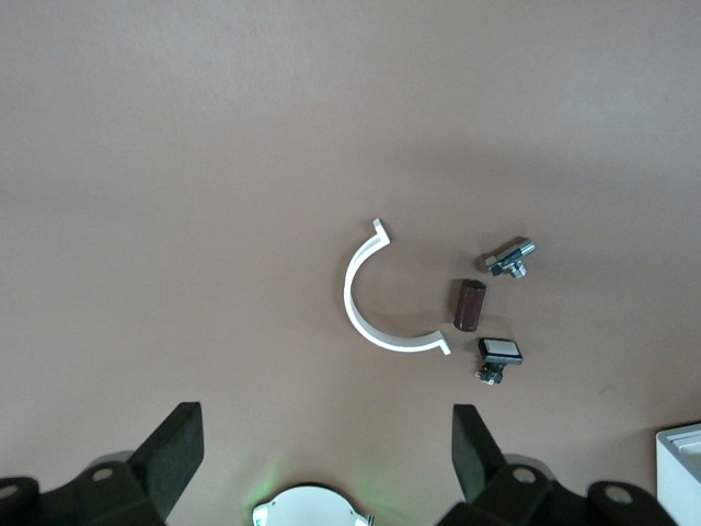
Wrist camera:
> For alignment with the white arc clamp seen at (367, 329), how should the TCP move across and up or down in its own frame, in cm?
Go 2.7 centimetres right and 5.0 centimetres down.
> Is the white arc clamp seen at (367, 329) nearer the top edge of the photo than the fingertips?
Yes.
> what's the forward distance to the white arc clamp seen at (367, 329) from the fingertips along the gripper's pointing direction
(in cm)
It's 37.7 centimetres.
